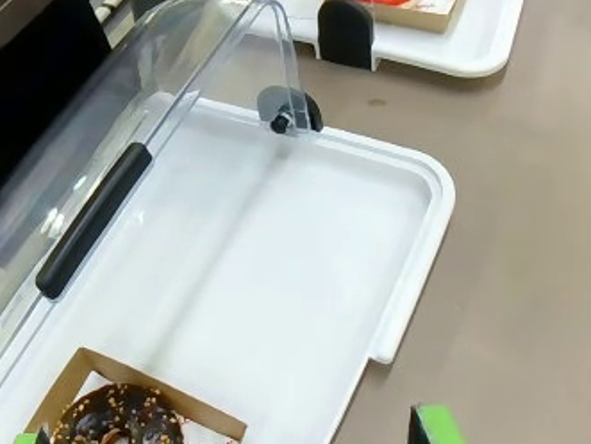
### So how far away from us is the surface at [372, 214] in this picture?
about 52.1 cm

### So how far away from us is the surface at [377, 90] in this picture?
about 60.6 cm

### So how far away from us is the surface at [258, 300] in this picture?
about 48.8 cm

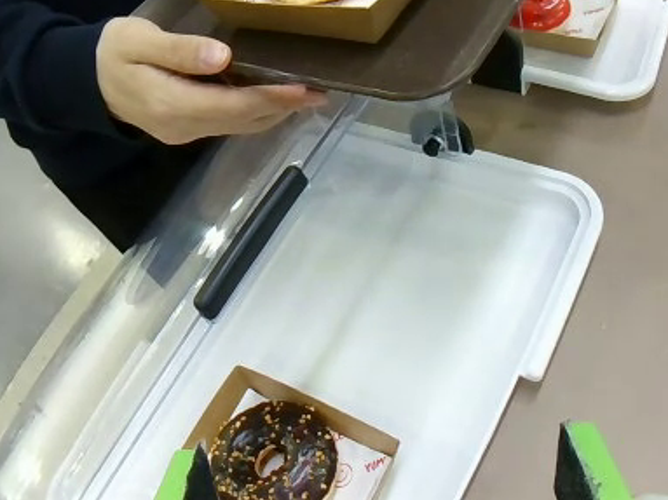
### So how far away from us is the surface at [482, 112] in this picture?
about 59.5 cm

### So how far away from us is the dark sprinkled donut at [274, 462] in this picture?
about 42.0 cm

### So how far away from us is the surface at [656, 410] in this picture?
about 40.0 cm

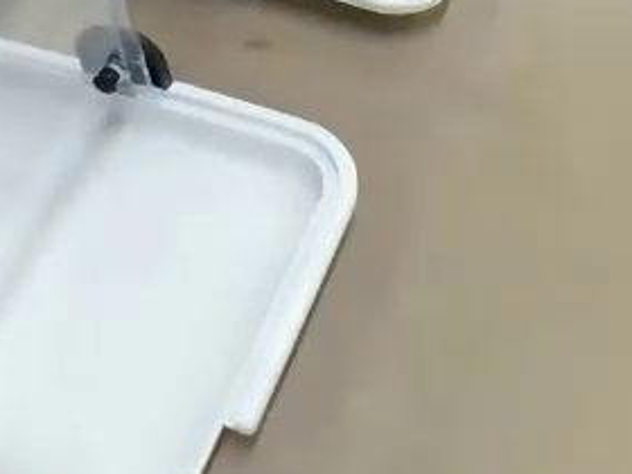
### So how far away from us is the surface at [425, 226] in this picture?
about 46.7 cm

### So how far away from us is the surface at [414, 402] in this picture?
about 41.6 cm

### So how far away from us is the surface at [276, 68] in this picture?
about 51.9 cm

